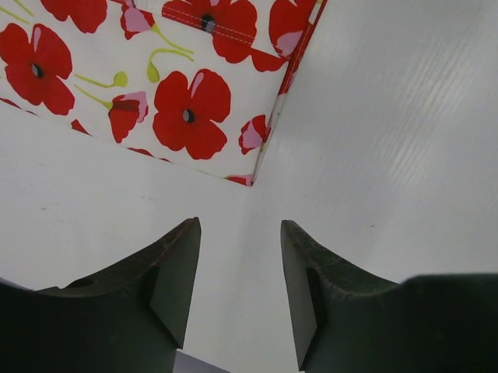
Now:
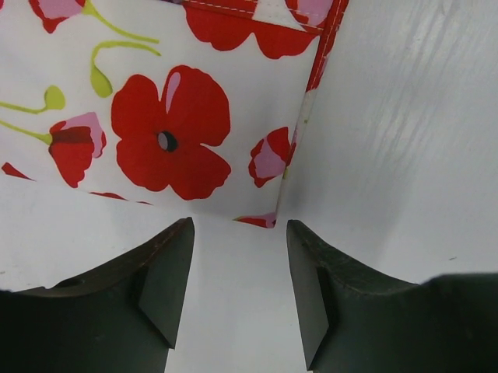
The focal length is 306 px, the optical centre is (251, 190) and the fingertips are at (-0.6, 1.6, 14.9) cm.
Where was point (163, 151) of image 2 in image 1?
[184, 122]
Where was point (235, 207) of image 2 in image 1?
[226, 168]
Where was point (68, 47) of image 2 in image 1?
[136, 49]
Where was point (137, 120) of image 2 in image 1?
[171, 100]
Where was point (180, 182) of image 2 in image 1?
[192, 145]
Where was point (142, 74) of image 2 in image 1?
[179, 71]
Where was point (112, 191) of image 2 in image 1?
[144, 148]
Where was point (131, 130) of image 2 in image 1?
[166, 106]
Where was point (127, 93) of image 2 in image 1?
[168, 82]
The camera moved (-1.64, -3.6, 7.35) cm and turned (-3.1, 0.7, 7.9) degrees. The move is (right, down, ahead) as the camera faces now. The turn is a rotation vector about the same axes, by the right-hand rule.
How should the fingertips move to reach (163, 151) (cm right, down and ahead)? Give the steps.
In image 1: (184, 122)
Lens distortion: small
Corrected for the turn = (184, 122) rotated by (3.1, -0.7, -7.9) degrees = (169, 115)
Parallax in y = 115 - 151 = -36 px
Pixels from centre = 115 - 190 = -75 px
Depth = (focal length · move down - pixels from centre · move ahead) / parallax = (306 · (-3.6) - (-75) · 7.35) / (-36) = (-1101.6 - (-551.25)) / (-36) = -550.35 / (-36) = 15.3 cm
Right of the camera = (x - centre x) · depth / focal length = (163 - 251) · 15.3 / 306 = -4.4 cm
Down from the camera = (y - centre y) · depth / focal length = (151 - 190) · 15.3 / 306 = -2.0 cm
From the fingertips = (right, down, depth) - fingertips = (-4.4, -2.0, 15.3) - (-0.6, 1.6, 14.9) = (-3.8, -3.6, 0.4) cm
Would closing now pinch that exact spot? no
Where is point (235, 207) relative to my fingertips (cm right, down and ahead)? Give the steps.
In image 1: (226, 168)
Lens distortion: small
Corrected for the turn = (226, 168) rotated by (3.1, -0.7, -7.9) degrees = (218, 155)
Parallax in y = 155 - 207 = -52 px
Pixels from centre = 155 - 190 = -35 px
Depth = (focal length · move down - pixels from centre · move ahead) / parallax = (306 · (-3.6) - (-35) · 7.35) / (-52) = (-1101.6 - (-257.25)) / (-52) = -844.35 / (-52) = 16.2 cm
Right of the camera = (x - centre x) · depth / focal length = (235 - 251) · 16.2 / 306 = -0.8 cm
Down from the camera = (y - centre y) · depth / focal length = (207 - 190) · 16.2 / 306 = 0.9 cm
From the fingertips = (right, down, depth) - fingertips = (-0.8, 0.9, 16.2) - (-0.6, 1.6, 14.9) = (-0.2, -0.7, 1.3) cm
Would closing now pinch that exact spot? maybe
